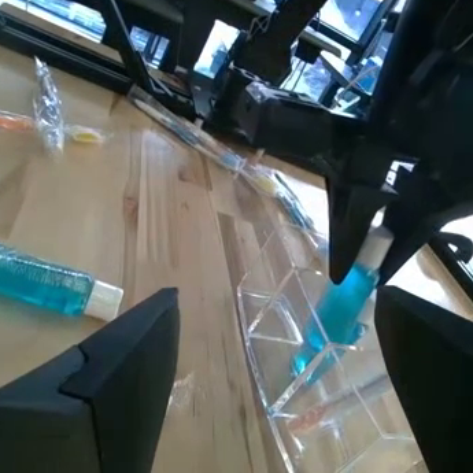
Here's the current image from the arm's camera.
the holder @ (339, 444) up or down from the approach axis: Down.
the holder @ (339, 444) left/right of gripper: Right.
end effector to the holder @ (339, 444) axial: 14.1 centimeters.
